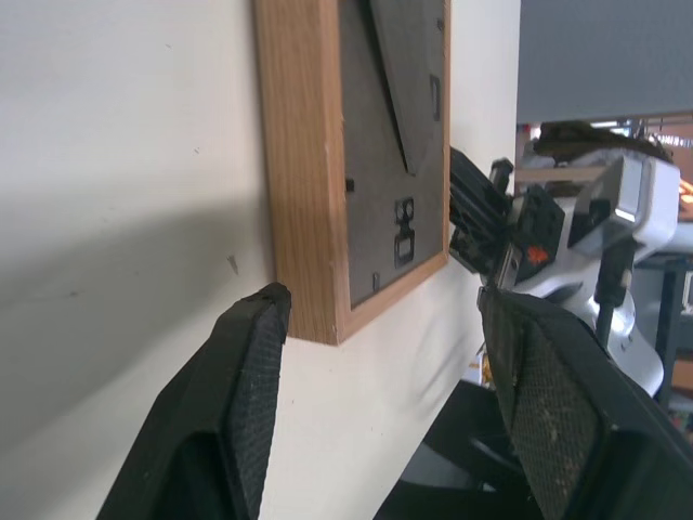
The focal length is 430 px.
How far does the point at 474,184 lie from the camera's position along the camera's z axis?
241 mm

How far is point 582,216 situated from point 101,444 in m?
0.225

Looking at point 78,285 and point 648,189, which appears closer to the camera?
point 78,285

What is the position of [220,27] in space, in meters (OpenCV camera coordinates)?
(-0.034, -0.065, 0.117)

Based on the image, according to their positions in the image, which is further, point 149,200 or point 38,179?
point 149,200

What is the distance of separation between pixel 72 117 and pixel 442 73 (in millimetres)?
163

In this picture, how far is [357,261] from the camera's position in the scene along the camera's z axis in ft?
0.470

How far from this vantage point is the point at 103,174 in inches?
3.63

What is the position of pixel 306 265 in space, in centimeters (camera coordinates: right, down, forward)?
(-1.2, 0.1, 13.4)

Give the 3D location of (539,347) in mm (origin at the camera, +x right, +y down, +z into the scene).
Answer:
(34, 15, 74)

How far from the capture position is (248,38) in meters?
0.127

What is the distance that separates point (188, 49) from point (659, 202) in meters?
0.205

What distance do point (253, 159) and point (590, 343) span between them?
0.344ft

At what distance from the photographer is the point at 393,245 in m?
0.168

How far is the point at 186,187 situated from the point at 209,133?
0.017 metres

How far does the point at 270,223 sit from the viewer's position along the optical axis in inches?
5.67

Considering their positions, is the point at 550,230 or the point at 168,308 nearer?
the point at 168,308

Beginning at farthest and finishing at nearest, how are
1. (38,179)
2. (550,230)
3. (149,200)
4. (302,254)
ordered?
(550,230) → (302,254) → (149,200) → (38,179)

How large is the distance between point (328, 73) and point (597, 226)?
15.5 centimetres

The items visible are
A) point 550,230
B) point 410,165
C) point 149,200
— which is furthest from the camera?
point 550,230

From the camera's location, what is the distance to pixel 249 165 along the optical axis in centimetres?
13.3

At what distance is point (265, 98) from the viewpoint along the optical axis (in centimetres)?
12.8

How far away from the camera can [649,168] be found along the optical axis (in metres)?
0.202
